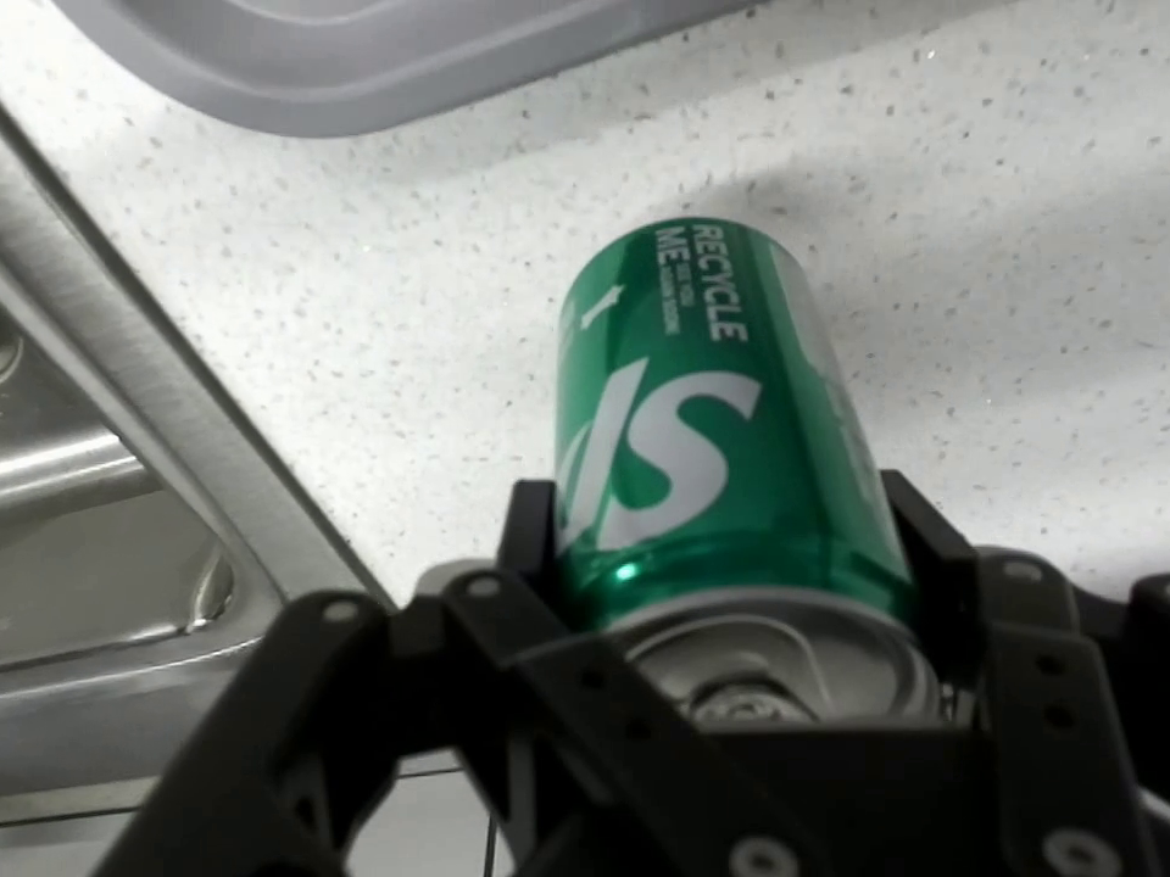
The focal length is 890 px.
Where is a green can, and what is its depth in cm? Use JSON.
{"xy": [720, 515], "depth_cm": 12.9}
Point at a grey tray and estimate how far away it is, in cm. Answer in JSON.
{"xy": [308, 68], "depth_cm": 19.6}
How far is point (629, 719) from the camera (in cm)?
8.7
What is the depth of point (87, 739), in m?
0.432
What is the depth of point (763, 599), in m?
0.123
